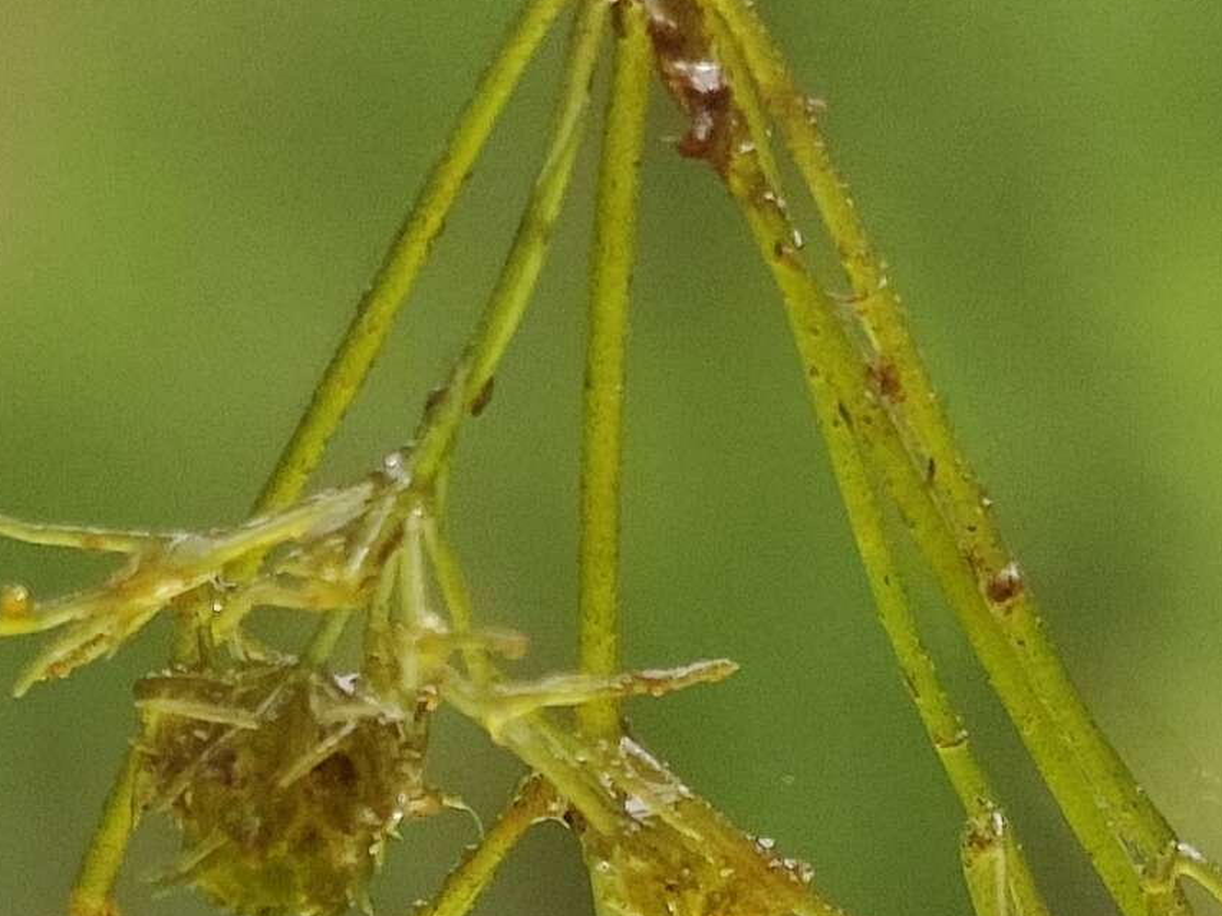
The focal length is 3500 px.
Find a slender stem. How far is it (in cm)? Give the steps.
Position in the image: (609, 359)
Edge pixels: (590, 730), (626, 0)
Apparent size = sqrt((626 - 590)^2 + (730 - 0)^2) = 731 px
Real size ≈ 1.8 cm
Distance = focal length * real size / apparent size = 3500 * 1.8 / 731 = 8.6 cm
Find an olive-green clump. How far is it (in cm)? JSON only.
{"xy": [279, 783], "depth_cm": 8.6}
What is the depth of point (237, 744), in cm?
8.6
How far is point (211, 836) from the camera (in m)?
0.09
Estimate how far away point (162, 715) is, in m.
0.09
